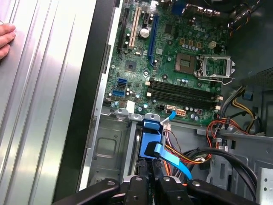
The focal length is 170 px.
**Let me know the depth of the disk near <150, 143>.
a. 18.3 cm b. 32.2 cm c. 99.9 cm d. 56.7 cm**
a. 18.3 cm

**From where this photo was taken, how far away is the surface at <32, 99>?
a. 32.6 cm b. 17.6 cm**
a. 32.6 cm

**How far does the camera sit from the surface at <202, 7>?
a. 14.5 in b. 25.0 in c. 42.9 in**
a. 14.5 in

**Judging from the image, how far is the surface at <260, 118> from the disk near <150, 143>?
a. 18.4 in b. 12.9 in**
b. 12.9 in

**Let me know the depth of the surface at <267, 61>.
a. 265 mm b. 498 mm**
a. 265 mm

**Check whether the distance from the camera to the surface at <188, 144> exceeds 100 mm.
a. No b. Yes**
b. Yes

